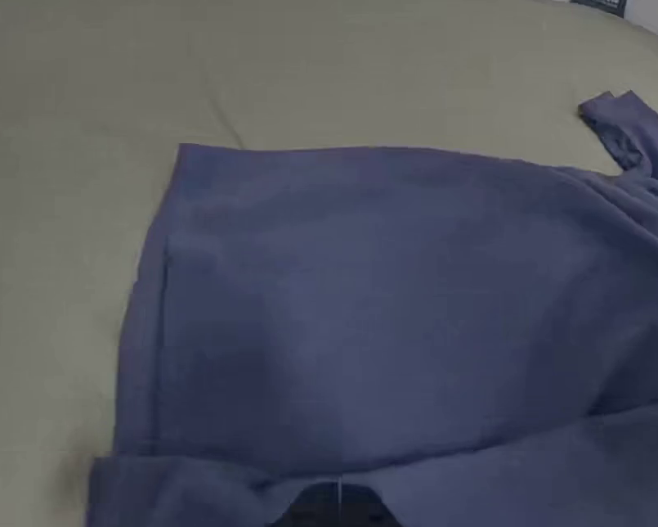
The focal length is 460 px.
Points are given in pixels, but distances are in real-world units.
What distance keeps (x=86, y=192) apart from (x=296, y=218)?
0.137 meters

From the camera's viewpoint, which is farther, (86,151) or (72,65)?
(72,65)

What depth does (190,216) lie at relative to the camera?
26.3 cm

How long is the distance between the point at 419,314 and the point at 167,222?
5.92 inches

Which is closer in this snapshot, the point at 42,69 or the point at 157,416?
the point at 157,416

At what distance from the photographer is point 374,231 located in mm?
269

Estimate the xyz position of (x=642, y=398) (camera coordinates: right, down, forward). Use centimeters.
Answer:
(17.4, 7.2, 21.1)

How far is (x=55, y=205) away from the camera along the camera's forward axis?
26.0cm

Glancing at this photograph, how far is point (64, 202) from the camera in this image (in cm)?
26.3

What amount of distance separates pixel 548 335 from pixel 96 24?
22.29 inches

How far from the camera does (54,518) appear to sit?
14.9 cm

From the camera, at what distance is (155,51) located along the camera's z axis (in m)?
0.415

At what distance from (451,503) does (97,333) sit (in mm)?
181

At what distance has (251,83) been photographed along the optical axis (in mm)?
379

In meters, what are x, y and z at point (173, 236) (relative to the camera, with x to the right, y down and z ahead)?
(-0.087, -0.016, 0.251)

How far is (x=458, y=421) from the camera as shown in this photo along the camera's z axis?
198 mm

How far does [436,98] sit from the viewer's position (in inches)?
15.99

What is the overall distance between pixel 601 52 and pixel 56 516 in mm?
865

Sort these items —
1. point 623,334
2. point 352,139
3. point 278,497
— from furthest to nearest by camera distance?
1. point 352,139
2. point 623,334
3. point 278,497

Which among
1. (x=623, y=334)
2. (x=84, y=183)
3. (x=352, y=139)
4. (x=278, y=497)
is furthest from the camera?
(x=352, y=139)

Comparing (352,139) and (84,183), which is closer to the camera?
(84,183)

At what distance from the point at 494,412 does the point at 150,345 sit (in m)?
0.166

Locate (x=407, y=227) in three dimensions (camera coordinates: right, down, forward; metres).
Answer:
(0.047, -0.021, 0.273)
